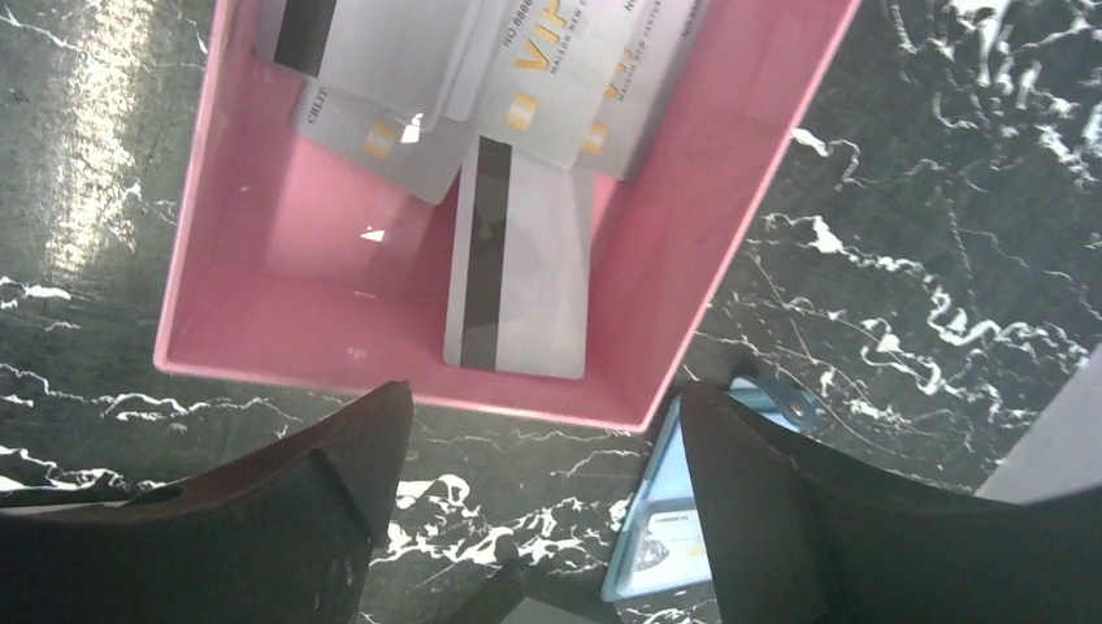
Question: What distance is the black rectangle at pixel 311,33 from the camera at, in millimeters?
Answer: 160 millimeters

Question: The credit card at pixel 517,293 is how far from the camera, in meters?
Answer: 0.199 meters

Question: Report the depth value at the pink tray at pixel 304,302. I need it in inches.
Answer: 7.4 inches

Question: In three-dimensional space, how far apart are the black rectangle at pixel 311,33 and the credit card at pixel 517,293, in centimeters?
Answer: 10.1 centimeters

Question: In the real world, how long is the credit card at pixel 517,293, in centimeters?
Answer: 7.7 centimeters

